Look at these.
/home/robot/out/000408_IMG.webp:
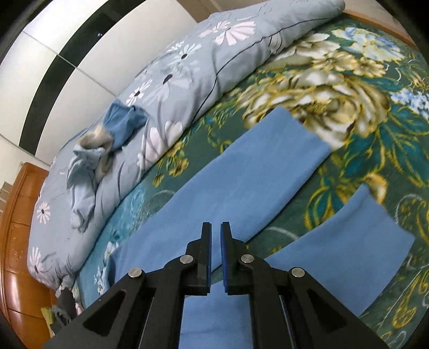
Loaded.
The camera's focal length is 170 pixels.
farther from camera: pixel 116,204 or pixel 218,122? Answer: Pixel 116,204
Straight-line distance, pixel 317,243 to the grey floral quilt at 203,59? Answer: About 14.3 in
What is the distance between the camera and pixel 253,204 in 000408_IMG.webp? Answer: About 6.8 in
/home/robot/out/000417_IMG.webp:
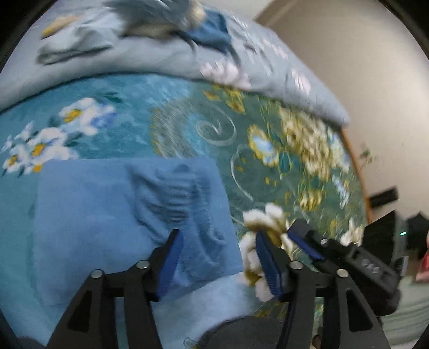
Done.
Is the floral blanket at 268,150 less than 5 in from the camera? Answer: No
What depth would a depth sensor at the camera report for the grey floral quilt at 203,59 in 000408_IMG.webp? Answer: About 10.5 in
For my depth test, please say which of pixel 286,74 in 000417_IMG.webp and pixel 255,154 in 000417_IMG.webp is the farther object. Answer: Pixel 286,74 in 000417_IMG.webp
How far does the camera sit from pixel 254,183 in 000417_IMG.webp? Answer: About 10.0 in
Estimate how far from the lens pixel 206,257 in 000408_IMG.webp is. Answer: About 3.3 in
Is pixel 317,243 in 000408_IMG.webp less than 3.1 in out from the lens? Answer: No
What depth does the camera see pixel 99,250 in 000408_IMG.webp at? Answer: About 15.1 in
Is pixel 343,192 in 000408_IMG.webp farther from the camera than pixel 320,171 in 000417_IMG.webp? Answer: No
